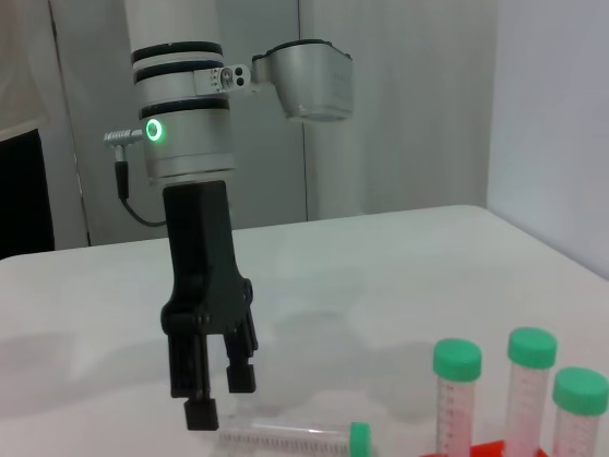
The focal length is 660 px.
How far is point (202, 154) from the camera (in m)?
0.365
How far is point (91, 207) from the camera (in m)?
2.138
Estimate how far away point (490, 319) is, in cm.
60.0
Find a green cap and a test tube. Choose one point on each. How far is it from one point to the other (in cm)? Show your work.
Green cap: pixel (581, 391), depth ≈ 29.1 cm
Test tube: pixel (457, 356), depth ≈ 32.0 cm
Difference across the image ≈ 4.6 cm
Depth difference = 32.0 − 29.1 = 2.9 cm
Distance = √(difference across the image² + depth difference²) = √(4.6² + 2.9²) = 5.4 cm
